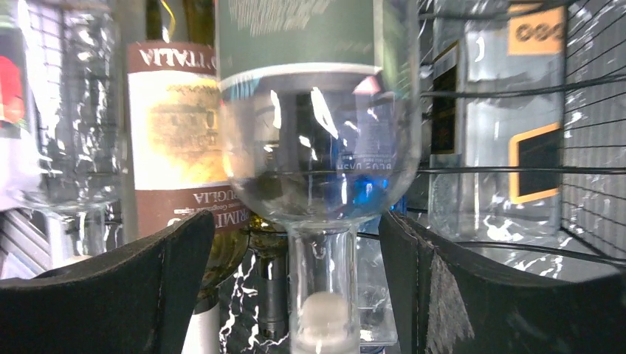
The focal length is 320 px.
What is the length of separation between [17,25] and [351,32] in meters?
0.179

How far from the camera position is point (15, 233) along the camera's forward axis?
0.520 m

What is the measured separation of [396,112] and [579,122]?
20.8 cm

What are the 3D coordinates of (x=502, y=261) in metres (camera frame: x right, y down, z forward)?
(0.161, 0.069, 0.270)

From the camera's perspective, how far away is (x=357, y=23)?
0.115 meters

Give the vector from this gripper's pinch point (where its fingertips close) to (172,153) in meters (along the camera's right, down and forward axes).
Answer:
(-0.064, -0.031, 0.013)

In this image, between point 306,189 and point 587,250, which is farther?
point 587,250

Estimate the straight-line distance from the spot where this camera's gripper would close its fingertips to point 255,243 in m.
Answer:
0.139

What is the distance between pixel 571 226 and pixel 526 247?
3.6 centimetres

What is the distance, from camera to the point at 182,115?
0.162 meters

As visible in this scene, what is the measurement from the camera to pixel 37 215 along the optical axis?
1.641 feet

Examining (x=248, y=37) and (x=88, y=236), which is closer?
(x=248, y=37)

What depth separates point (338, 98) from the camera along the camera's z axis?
11.6 centimetres

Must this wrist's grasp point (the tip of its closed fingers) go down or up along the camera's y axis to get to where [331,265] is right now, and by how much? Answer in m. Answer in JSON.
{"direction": "down", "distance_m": 0.022}

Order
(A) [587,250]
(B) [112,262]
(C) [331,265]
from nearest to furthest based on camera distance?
1. (B) [112,262]
2. (C) [331,265]
3. (A) [587,250]

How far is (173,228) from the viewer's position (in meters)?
0.116

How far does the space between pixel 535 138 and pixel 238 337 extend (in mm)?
358

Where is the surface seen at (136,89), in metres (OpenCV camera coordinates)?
(-0.090, -0.046, 0.161)

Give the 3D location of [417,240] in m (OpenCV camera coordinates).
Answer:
(0.033, 0.019, 0.103)

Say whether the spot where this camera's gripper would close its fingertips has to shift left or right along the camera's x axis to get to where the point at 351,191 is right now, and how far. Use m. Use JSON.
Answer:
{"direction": "right", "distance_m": 0.023}

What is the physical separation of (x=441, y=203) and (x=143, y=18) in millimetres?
256

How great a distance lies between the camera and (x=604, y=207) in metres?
0.242

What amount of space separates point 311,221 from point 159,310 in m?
0.062

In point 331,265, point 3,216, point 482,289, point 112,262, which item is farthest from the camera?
point 3,216

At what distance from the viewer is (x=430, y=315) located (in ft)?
0.289

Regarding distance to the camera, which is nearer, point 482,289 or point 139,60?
point 482,289

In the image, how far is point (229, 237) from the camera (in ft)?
0.607
